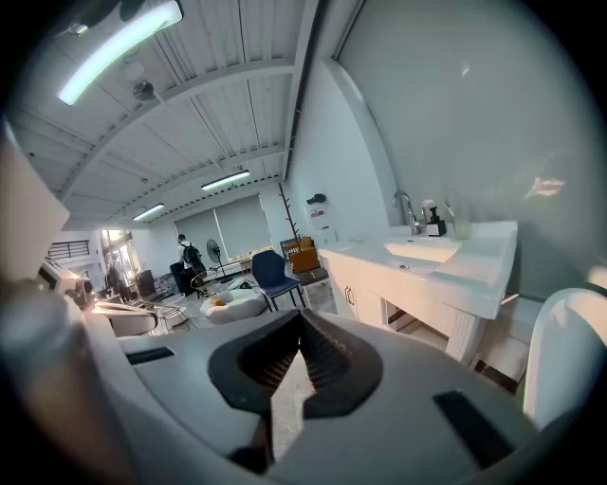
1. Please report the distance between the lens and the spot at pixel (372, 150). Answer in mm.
919 millimetres
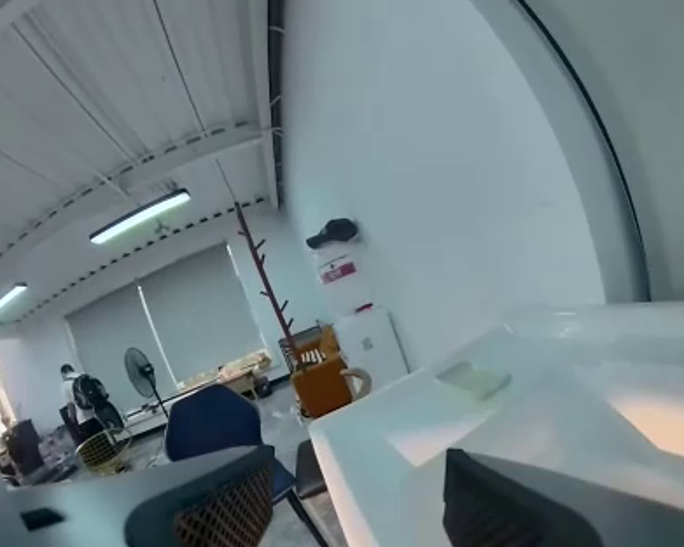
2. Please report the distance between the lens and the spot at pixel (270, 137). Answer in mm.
2578 millimetres
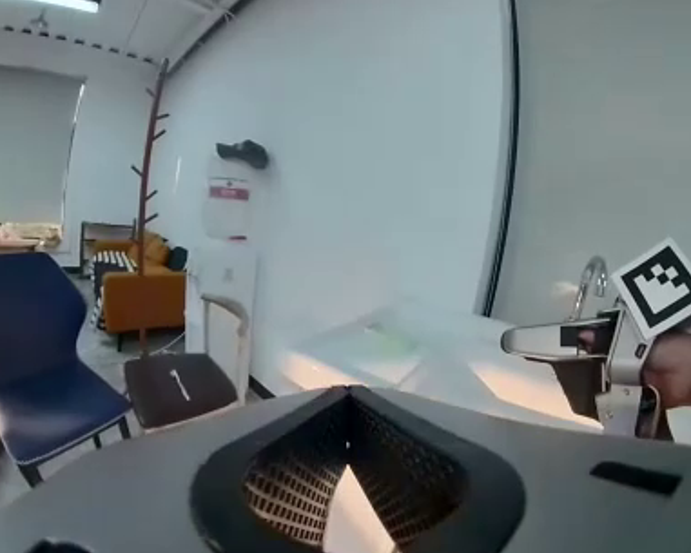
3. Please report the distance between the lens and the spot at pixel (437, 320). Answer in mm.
811 millimetres
